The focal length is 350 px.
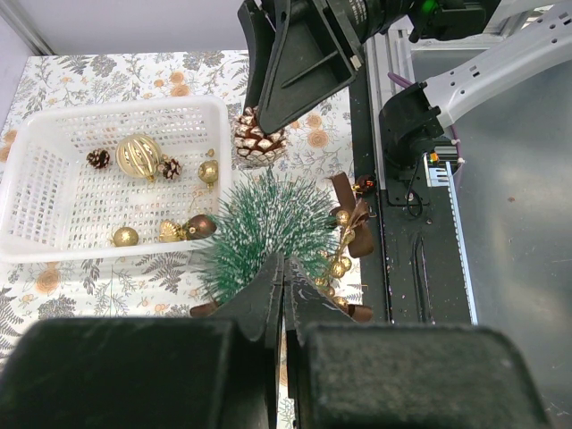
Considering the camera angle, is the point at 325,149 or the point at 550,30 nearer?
the point at 550,30

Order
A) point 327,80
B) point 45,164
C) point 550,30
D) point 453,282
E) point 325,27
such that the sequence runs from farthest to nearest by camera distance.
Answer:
point 45,164 → point 453,282 → point 550,30 → point 327,80 → point 325,27

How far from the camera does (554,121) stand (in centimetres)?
65.0

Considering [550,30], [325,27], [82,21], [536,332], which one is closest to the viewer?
[536,332]

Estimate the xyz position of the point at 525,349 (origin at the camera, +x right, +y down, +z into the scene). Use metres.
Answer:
(0.022, 0.012, 0.032)

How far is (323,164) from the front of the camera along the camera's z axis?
0.639 m

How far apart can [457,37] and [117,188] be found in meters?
0.579

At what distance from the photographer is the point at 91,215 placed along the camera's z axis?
2.034 ft

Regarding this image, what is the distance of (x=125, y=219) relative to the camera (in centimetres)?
61.5

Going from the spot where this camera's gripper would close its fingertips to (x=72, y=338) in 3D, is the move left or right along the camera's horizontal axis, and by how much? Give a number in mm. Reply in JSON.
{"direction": "left", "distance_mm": 19}

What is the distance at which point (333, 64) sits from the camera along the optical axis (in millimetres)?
258

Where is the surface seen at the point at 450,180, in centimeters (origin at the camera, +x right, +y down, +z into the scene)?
(28.8, -6.5, 61.3)

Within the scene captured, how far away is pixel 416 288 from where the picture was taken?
0.549m

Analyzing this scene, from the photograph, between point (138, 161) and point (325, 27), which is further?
point (138, 161)

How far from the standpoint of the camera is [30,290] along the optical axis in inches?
22.64

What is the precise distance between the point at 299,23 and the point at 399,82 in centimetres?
47.8

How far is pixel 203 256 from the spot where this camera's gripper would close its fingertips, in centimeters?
45.4

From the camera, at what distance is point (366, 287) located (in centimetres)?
55.8

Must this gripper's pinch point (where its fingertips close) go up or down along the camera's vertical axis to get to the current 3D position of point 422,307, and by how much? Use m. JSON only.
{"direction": "down", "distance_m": 0.120}

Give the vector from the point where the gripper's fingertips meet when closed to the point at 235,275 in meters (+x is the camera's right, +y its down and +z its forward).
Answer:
(-0.023, 0.008, 0.017)

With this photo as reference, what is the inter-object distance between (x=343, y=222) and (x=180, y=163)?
17.05 inches

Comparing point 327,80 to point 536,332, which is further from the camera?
point 327,80

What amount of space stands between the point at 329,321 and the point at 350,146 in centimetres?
60.1

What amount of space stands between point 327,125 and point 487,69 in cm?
28.6

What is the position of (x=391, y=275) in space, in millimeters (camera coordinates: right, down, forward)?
(167, 93, 559)

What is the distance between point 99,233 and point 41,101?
0.350 meters

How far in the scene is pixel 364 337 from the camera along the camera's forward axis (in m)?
0.040
